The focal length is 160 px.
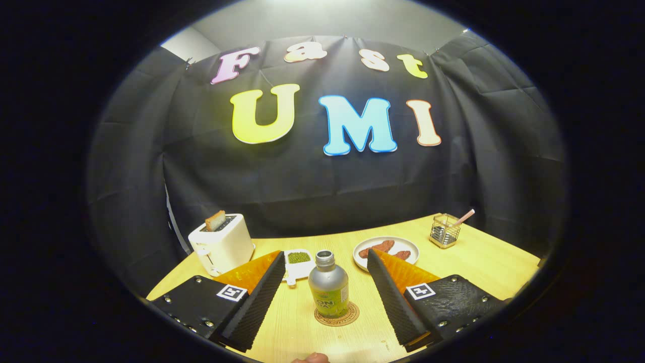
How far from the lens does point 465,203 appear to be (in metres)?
0.757

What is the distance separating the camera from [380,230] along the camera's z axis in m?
0.606

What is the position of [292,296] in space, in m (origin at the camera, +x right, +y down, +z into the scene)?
(-0.079, 0.283, 0.292)

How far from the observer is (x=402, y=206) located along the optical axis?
0.711 meters

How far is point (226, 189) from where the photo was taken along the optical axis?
1.981 ft

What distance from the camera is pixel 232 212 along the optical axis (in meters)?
0.621

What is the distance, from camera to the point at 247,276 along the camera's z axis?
8.7 centimetres

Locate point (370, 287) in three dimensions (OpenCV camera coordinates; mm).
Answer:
(99, 263, 310)

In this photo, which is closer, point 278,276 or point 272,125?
point 278,276

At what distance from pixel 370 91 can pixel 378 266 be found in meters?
0.815

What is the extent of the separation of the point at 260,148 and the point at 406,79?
0.893 m

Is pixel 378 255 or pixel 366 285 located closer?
pixel 378 255

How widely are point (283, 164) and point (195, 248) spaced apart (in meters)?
0.462

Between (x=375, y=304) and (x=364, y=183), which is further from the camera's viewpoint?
(x=364, y=183)

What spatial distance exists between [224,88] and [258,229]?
801 millimetres

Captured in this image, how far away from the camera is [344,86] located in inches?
24.52

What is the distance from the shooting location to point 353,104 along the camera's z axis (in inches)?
25.05

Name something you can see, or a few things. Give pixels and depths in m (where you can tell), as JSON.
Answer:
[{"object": "tabletop", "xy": [484, 262]}, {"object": "round coaster", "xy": [347, 318]}, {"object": "straw", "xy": [464, 217], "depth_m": 0.365}]
